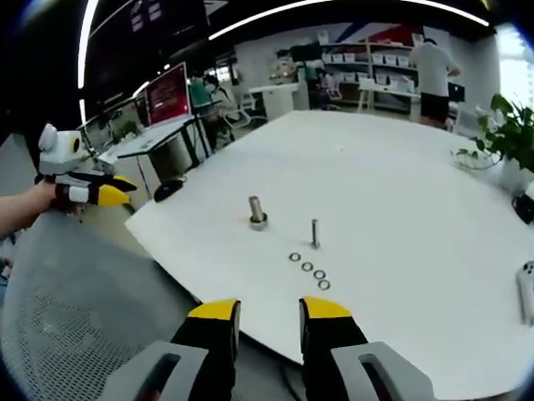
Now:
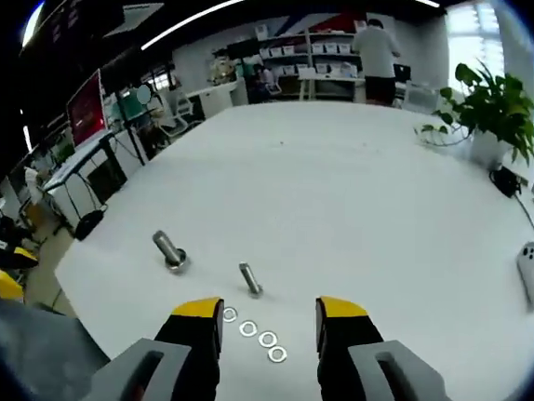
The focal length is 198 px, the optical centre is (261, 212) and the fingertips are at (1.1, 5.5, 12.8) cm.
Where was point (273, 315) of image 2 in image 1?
[326, 261]
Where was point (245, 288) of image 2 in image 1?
[308, 242]
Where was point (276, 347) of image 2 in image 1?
[325, 280]
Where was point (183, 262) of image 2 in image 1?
[264, 222]
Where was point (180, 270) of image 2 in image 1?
[260, 227]
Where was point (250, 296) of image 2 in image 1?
[311, 247]
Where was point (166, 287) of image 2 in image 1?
[248, 239]
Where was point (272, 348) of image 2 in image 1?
[322, 280]
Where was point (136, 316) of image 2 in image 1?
[218, 258]
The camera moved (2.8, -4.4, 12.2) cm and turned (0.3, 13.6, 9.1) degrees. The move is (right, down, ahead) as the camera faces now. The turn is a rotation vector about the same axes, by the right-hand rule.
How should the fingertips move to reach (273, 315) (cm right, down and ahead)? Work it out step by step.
Match in image 1: (326, 261)
Lens distortion: too large to triangulate
Depth ≈ 19.3 cm
Right of the camera ≈ 1.2 cm
Down from the camera ≈ 11.2 cm
Offset = (right, down, depth) − fingertips = (1.2, 11.2, 19.3) − (1.1, 5.5, 12.8) = (0.1, 5.7, 6.5) cm
Between the fingers? no
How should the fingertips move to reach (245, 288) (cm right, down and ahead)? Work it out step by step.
Match in image 1: (308, 242)
Lens distortion: too large to triangulate
Depth ≈ 22.4 cm
Right of the camera ≈ -2.0 cm
Down from the camera ≈ 9.1 cm
Offset = (right, down, depth) − fingertips = (-2.0, 9.1, 22.4) − (1.1, 5.5, 12.8) = (-3.1, 3.6, 9.6) cm
Between the fingers? no
